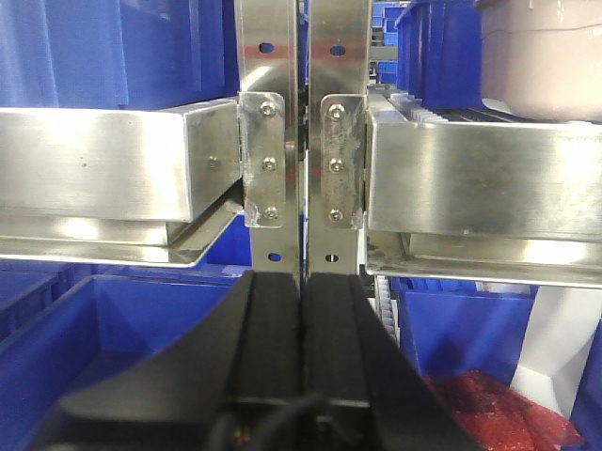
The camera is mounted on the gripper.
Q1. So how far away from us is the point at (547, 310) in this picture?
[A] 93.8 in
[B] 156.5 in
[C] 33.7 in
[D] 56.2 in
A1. C

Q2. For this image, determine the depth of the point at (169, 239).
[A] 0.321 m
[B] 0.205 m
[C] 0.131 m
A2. A

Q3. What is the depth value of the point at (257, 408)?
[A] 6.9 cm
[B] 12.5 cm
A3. A

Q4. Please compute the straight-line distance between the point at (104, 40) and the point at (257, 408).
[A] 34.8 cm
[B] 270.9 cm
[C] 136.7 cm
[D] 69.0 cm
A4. A

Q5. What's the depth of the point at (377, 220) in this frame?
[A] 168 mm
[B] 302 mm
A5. B

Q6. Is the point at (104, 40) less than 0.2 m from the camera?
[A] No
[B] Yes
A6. A

